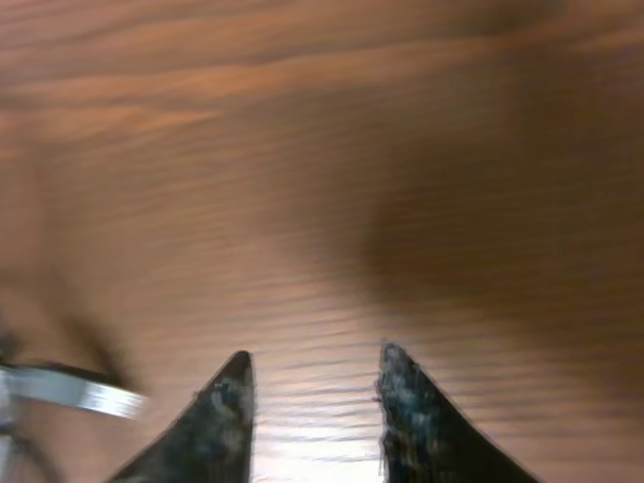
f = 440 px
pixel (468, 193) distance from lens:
17.0 cm.
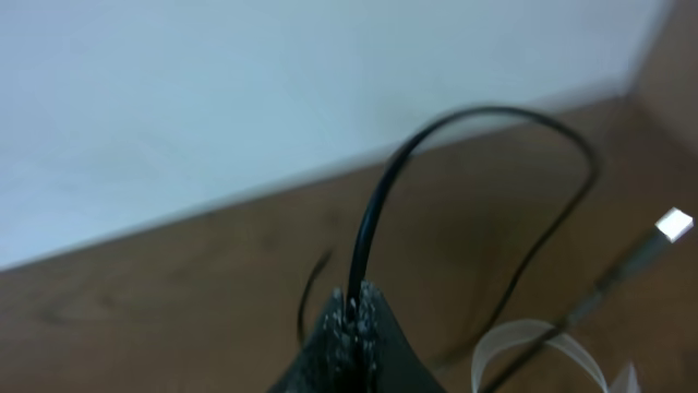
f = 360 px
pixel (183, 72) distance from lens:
37.2 cm.
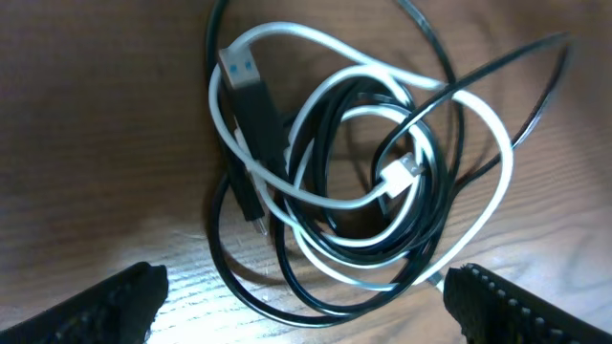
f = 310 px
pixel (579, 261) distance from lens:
25.2 cm.
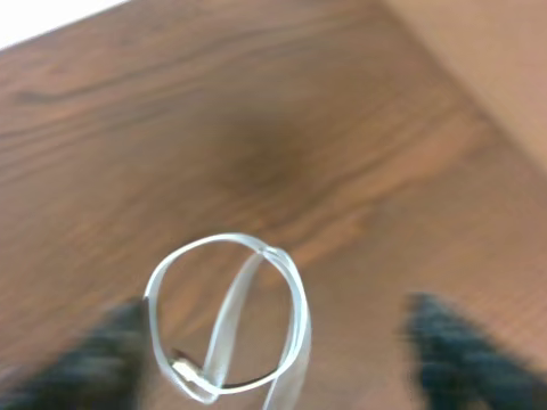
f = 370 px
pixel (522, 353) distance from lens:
27.8 cm.
